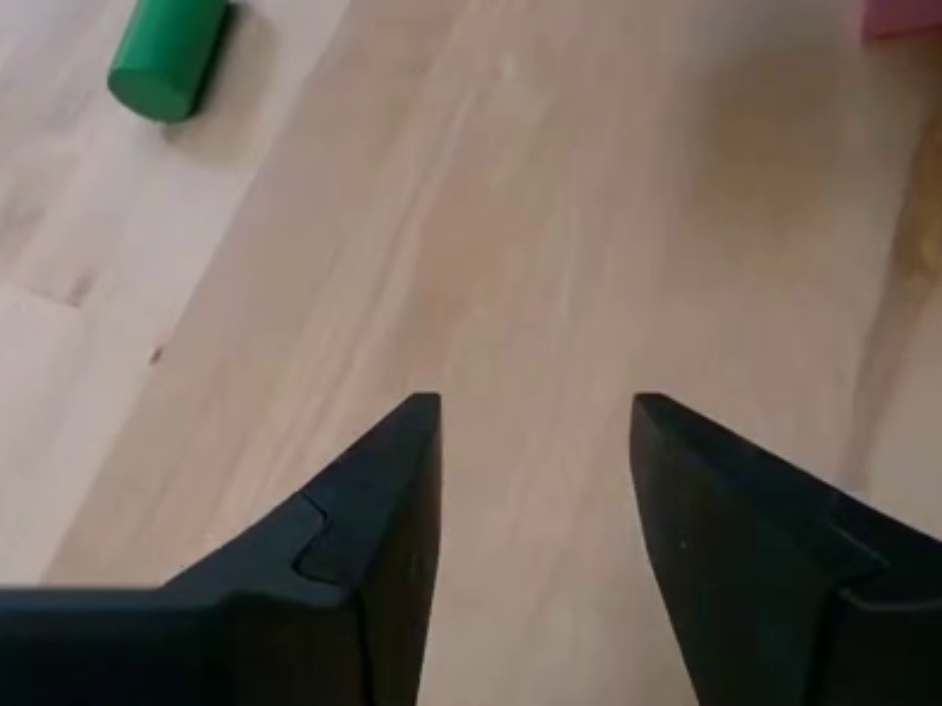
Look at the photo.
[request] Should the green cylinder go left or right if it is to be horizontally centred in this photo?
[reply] Right
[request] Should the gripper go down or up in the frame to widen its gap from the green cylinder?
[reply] Down
